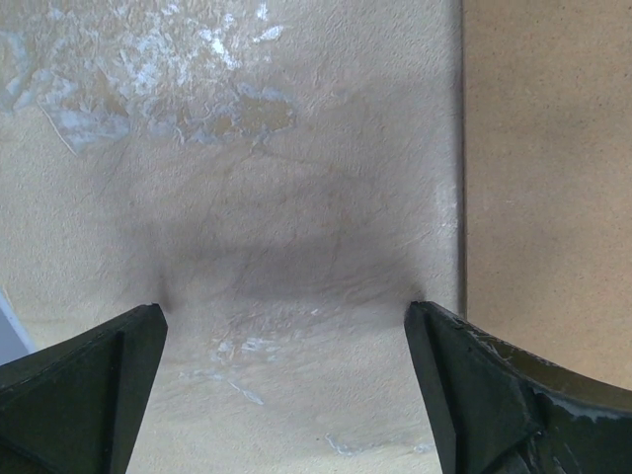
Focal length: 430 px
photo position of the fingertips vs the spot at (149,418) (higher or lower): higher
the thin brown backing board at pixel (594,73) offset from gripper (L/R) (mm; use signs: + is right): 86
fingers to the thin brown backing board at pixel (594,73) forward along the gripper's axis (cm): 3.0
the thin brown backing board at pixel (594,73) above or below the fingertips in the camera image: above
